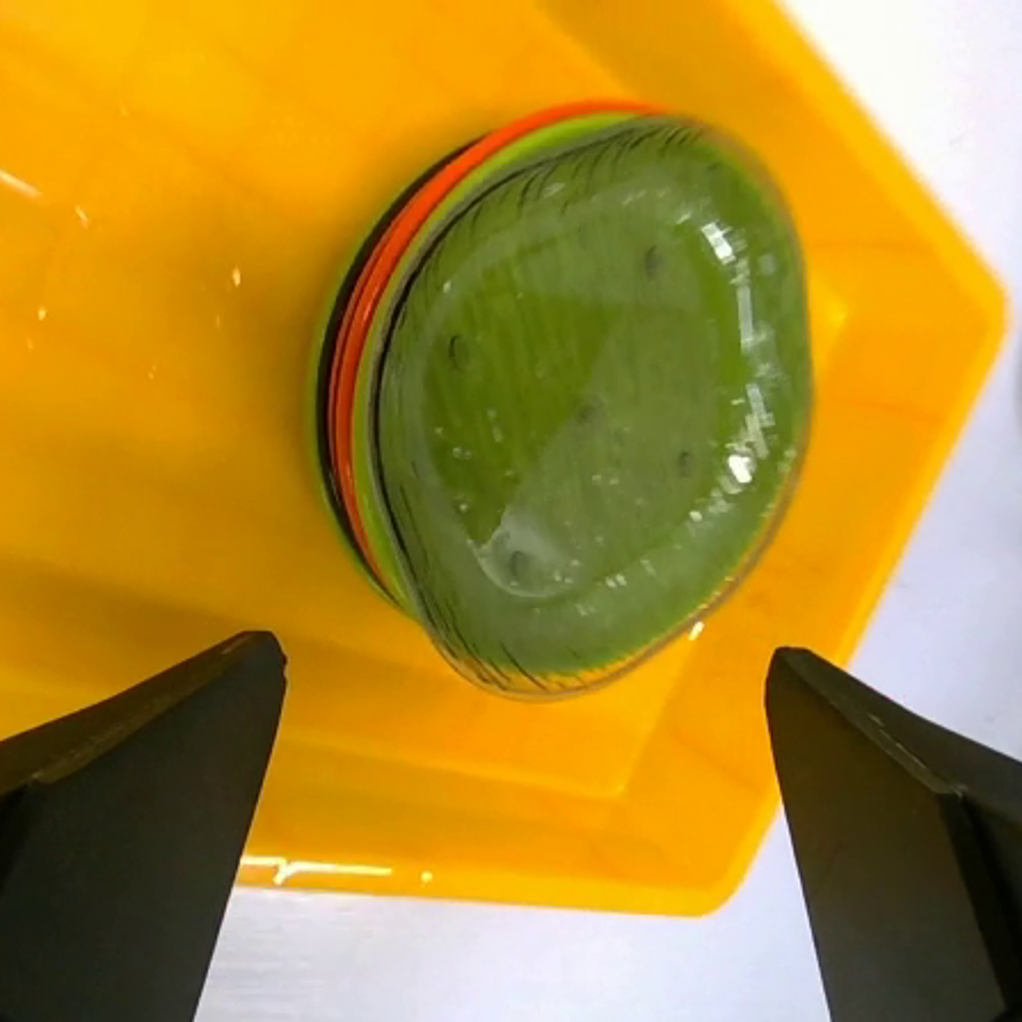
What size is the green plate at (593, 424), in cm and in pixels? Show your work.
True span ≈ 13.4 cm
Opposite edges: (542, 157), (655, 647)
Apparent span = √((655 - 542)² + (647 - 157)²) = 503 px
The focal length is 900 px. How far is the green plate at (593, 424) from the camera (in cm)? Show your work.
Distance from the camera = focal length × true span / apparent span = 900 × 13.4 / 503 = 24.0 cm
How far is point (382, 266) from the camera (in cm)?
19.6
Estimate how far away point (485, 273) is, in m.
0.198
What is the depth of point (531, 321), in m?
0.207
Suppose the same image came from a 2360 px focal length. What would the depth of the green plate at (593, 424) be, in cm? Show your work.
Distance from the camera = focal length × true span / apparent span = 2360 × 13.4 / 503 = 62.9 cm
